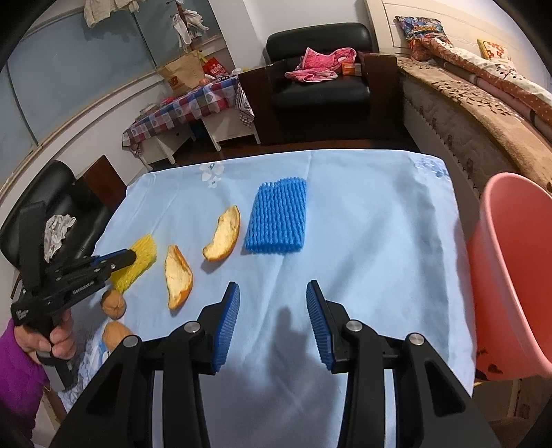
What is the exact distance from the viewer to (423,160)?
19.2cm

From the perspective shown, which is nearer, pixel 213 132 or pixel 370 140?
pixel 370 140

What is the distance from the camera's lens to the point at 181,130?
5.617 ft

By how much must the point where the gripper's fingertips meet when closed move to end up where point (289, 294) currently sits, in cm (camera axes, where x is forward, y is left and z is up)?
(3.2, -1.1, -1.1)

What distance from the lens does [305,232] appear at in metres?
0.194

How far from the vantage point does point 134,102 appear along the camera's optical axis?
57.41 inches

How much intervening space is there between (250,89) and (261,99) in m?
0.090

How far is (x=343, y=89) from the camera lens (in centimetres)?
91.0

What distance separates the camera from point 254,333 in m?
0.148

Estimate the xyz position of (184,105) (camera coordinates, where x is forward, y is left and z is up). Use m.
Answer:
(1.187, 0.625, 0.897)

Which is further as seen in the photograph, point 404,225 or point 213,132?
point 213,132

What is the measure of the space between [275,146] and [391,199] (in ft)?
4.130

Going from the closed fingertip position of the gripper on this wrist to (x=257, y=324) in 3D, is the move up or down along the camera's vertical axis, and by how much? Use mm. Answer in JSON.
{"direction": "down", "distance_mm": 32}

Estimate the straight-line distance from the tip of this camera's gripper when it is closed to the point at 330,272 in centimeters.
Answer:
5.4

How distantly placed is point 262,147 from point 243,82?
0.478m

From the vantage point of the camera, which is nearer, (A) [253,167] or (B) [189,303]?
(B) [189,303]

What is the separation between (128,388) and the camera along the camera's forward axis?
0.040 m

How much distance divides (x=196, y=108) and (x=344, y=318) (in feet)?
5.036

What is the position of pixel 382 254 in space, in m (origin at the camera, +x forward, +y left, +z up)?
(0.156, -0.087, -0.017)

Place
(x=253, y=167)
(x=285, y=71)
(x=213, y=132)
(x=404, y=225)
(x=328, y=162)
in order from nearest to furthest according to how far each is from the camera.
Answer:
(x=404, y=225) → (x=328, y=162) → (x=253, y=167) → (x=285, y=71) → (x=213, y=132)

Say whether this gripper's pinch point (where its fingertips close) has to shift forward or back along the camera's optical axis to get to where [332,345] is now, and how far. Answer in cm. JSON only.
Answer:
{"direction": "back", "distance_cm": 6.0}

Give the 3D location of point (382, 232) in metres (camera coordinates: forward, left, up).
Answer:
(0.168, -0.094, 0.002)

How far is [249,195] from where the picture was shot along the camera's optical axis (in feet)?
0.807

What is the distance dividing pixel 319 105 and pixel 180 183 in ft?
3.335

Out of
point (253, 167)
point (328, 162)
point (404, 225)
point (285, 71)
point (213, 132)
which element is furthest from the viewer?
point (213, 132)

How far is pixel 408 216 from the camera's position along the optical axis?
6.59 inches

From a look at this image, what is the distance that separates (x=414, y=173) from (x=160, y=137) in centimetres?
190.1
